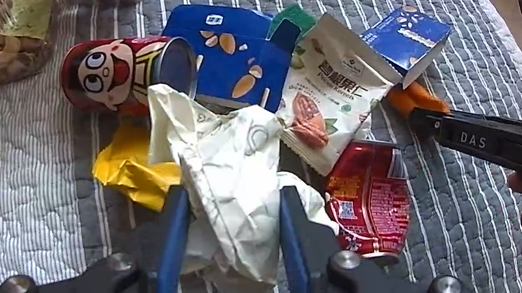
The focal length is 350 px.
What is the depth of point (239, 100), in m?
0.223
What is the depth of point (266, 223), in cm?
10.8
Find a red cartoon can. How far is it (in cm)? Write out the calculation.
Pixel: (107, 74)
Edge pixels: (126, 39), (130, 113)
Size in the image = √((130 - 126)² + (113 - 39)²) = 74 px
Real size ≈ 4.7 cm
Distance = focal length · real size / size in the image = 350 · 4.7 / 74 = 22.2 cm
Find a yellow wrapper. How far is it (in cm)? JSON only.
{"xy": [123, 168], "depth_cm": 19.3}
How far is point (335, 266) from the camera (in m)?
0.072
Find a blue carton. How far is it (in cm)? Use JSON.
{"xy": [407, 36], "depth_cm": 27.4}
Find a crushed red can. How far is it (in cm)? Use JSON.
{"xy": [366, 191], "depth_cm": 21.6}
